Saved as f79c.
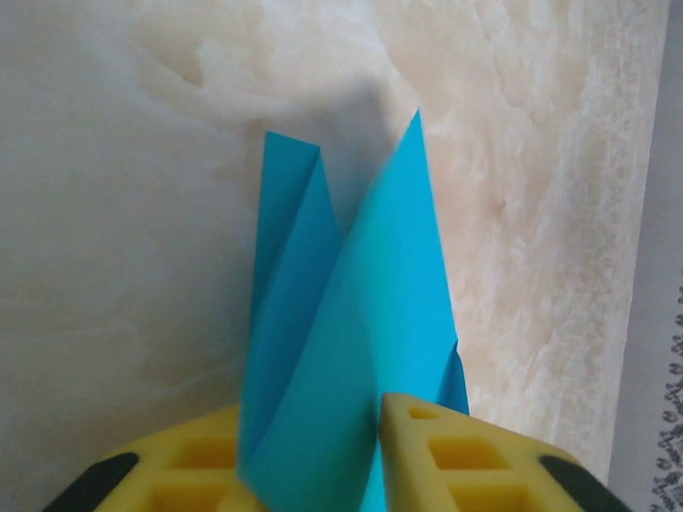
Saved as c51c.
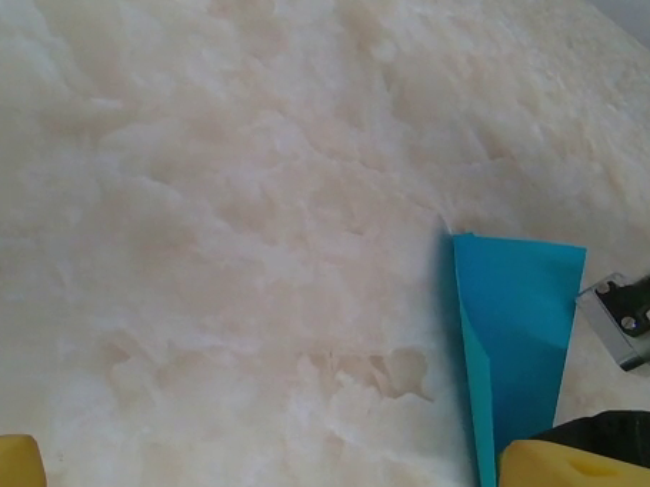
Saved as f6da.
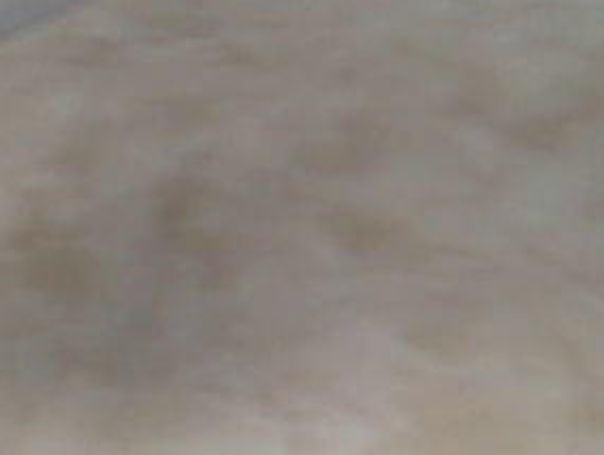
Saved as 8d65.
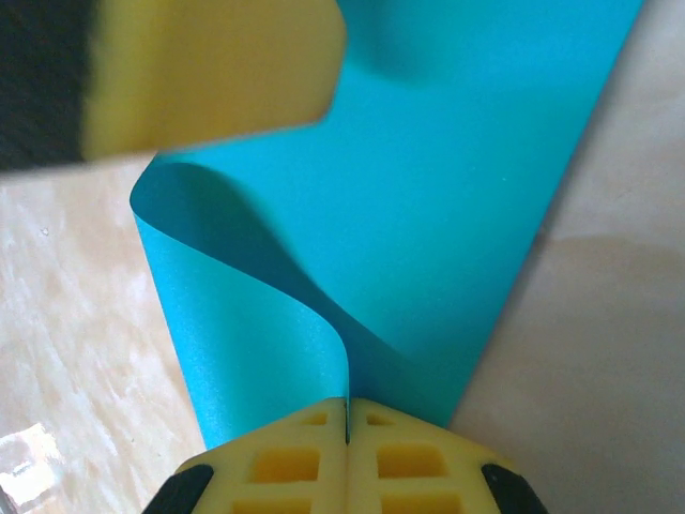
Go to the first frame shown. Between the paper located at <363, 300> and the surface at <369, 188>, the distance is 1.6 inches.
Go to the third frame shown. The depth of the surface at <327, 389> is 14.4 inches.
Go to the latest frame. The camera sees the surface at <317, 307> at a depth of 3.7 inches.
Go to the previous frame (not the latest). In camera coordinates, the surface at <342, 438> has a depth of 13.8 inches.
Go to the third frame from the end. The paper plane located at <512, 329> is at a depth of 12.3 inches.
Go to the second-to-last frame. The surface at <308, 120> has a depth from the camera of 17.8 inches.
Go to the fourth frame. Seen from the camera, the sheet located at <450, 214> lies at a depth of 3.0 inches.
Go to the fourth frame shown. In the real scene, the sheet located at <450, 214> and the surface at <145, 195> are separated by 3.4 inches, point to point.
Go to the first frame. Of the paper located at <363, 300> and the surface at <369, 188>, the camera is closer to the paper located at <363, 300>.
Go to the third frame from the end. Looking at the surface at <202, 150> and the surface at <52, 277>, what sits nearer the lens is the surface at <52, 277>.
